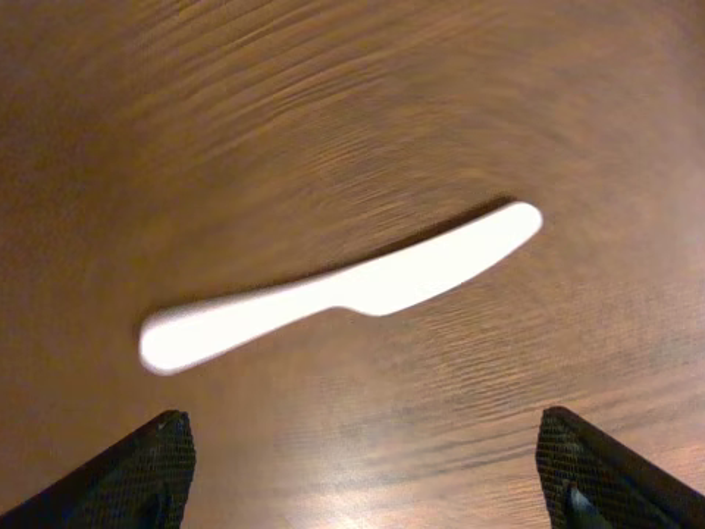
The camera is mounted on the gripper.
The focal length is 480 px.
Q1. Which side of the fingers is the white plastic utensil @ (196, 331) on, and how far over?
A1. Best guess: 7.5 centimetres to the left.

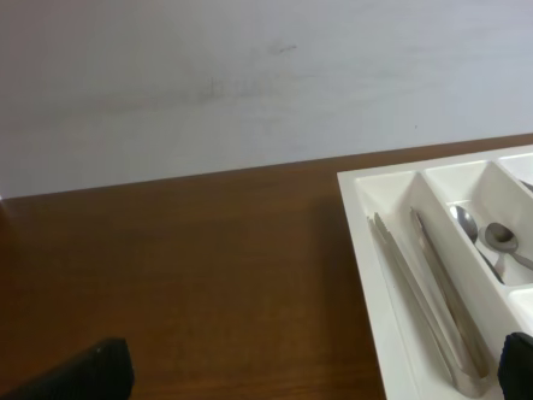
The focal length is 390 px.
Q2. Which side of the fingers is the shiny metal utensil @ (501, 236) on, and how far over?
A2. Best guess: 17.9 centimetres to the right.

